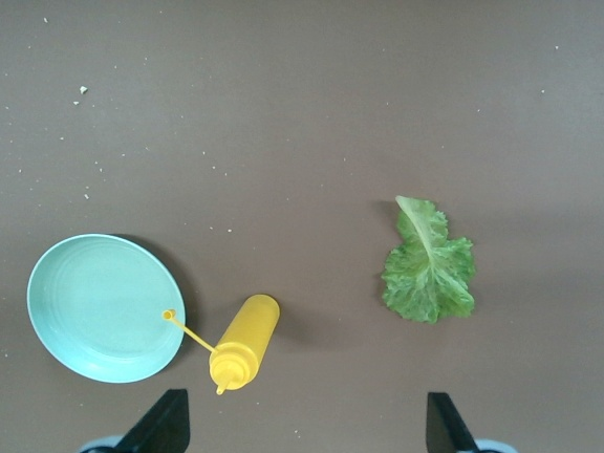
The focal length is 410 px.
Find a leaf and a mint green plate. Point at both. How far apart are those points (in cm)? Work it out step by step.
Leaf: at (430, 270), depth ≈ 48.3 cm
Mint green plate: at (101, 293), depth ≈ 51.9 cm
Gap in the image plane ≈ 41.6 cm
Depth gap = 51.9 − 48.3 = 3.6 cm
Straight-line distance = √(gap in the image plane² + depth gap²) = √(41.6² + 3.6²) = 41.8 cm
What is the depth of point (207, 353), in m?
0.541
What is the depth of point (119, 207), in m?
0.495
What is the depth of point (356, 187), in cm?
48.3
